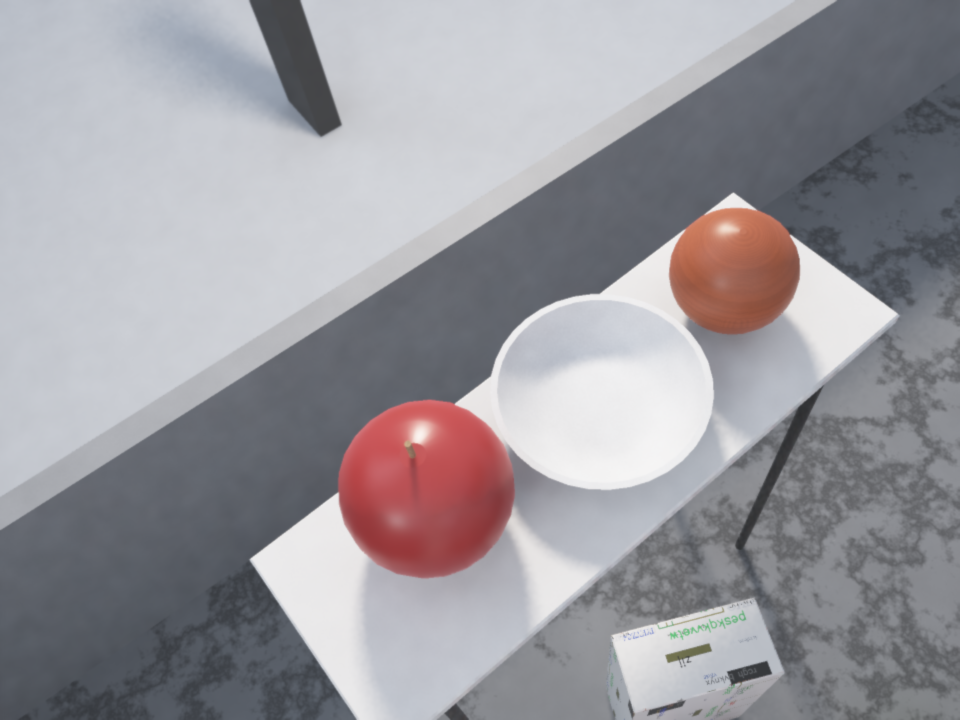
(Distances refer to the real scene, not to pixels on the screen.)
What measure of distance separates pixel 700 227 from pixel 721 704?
0.301 metres

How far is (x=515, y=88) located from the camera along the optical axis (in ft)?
6.680

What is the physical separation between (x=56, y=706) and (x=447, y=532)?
1.640ft

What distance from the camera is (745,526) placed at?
2.029 feet

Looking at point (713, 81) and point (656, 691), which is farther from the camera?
point (713, 81)

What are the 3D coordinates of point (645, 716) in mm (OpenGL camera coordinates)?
(92, -198, -480)

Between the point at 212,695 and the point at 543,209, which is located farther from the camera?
the point at 212,695

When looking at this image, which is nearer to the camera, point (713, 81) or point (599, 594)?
point (713, 81)

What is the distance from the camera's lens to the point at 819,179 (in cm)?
82.7

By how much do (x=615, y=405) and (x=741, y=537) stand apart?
30.2 centimetres

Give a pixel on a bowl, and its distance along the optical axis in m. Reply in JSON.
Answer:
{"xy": [601, 391], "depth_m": 0.393}

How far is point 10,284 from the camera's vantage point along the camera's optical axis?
190.1 centimetres

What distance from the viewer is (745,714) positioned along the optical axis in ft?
1.971

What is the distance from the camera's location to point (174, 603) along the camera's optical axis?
67.2 cm

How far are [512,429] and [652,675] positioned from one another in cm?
18.5

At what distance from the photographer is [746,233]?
36.3 cm

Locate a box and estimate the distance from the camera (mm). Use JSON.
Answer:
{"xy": [693, 666], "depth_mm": 466}

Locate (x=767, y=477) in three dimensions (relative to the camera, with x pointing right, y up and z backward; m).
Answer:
(0.180, -0.074, -0.541)

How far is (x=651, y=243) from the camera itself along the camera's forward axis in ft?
2.398
